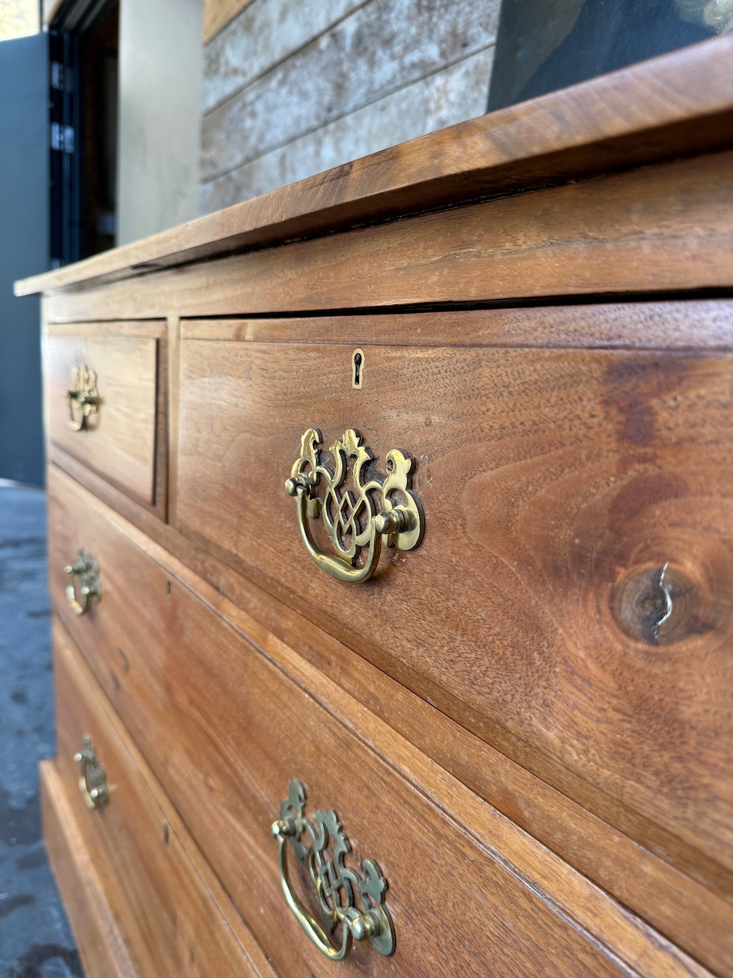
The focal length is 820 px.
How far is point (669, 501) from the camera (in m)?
0.28
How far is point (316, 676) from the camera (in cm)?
42.1
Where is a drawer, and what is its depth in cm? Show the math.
Location: (109, 402)
Opposite edges: (87, 323), (144, 503)
Apparent size = sqrt((144 - 87)^2 + (503 - 323)^2) = 189 px
Actual size ≈ 15.3 cm
Distance from the camera = focal length * actual size / apparent size = 820 * 15.3 / 189 = 66.4 cm
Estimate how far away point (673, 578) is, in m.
0.28
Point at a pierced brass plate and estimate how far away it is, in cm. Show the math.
Location: (331, 880)
Opposite edges: (290, 781), (378, 953)
Apparent size = sqrt((378 - 290)^2 + (953 - 781)^2) = 193 px
Actual size ≈ 9.6 cm
Distance from the camera = focal length * actual size / apparent size = 820 * 9.6 / 193 = 40.8 cm
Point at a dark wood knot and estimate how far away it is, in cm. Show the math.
Location: (656, 605)
Opposite edges: (611, 593), (696, 617)
Apparent size = sqrt((696 - 611)^2 + (617 - 593)^2) = 88 px
Actual size ≈ 3.0 cm
Distance from the camera = focal length * actual size / apparent size = 820 * 3.0 / 88 = 28.0 cm
